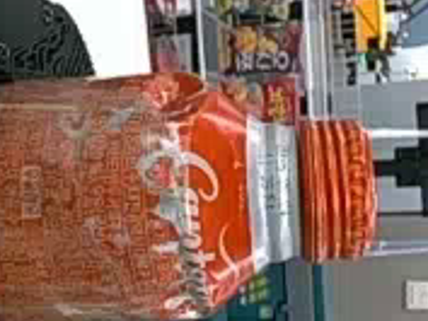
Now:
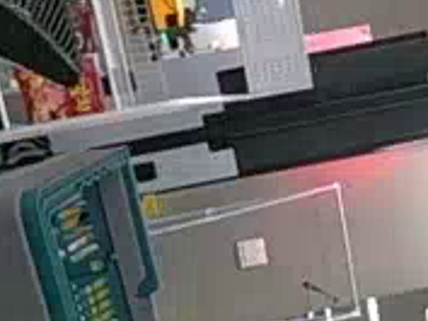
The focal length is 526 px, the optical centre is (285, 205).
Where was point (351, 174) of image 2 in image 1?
out of view
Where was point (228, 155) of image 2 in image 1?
[415, 193]
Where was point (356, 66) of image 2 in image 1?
out of view
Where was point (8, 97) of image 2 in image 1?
hidden
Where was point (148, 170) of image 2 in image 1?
hidden
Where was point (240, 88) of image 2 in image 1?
out of view
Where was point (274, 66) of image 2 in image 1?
out of view
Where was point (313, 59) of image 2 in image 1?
out of view
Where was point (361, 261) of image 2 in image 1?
out of view
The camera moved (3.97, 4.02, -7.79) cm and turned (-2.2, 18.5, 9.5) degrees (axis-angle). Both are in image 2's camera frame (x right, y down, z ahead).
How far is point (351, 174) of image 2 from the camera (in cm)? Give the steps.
Same point in image 1: out of view, so can't triangulate
Estimated depth: about 239.7 cm
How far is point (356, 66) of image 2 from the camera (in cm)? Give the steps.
Same point in image 1: out of view, so can't triangulate
Estimated depth: about 165.2 cm
